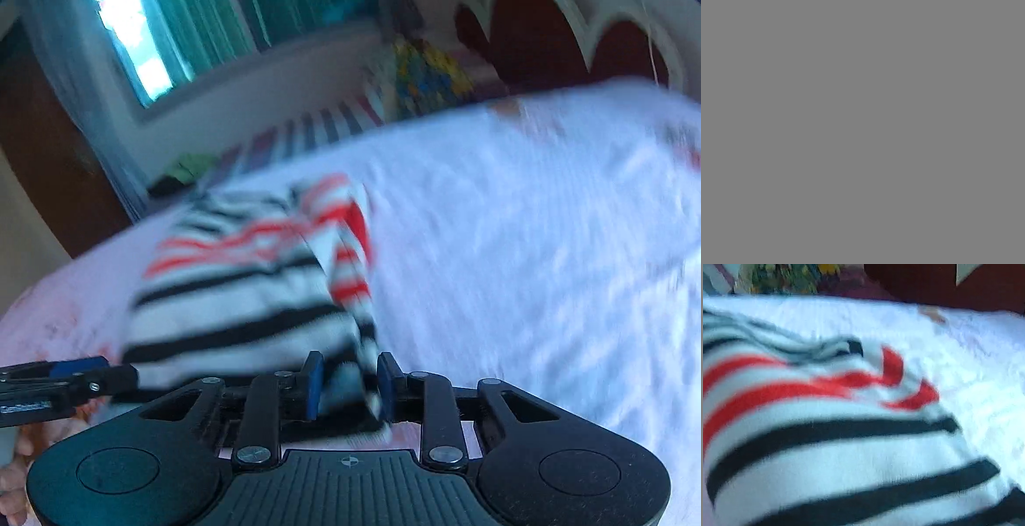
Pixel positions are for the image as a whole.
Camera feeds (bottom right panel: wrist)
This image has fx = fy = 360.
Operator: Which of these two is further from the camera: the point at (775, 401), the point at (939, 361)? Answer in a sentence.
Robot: Of the point at (775, 401) and the point at (939, 361), the camera is farther from the point at (939, 361).
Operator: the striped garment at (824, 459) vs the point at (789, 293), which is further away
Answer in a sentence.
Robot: In terms of distance to the camera, between the striped garment at (824, 459) and the point at (789, 293) the larger belongs to the point at (789, 293).
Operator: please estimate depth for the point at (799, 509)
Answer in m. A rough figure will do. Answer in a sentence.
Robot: Judging by eye, the point at (799, 509) is 0.16m from the camera.
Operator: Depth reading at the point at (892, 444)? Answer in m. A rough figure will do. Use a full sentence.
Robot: The distance between the camera and the point at (892, 444) comes out to 0.22m.
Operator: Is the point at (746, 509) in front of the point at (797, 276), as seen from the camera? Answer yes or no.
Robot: Yes
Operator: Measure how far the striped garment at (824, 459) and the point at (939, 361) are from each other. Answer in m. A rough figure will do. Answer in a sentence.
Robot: The distance separating the striped garment at (824, 459) and the point at (939, 361) is roughly 0.35m.
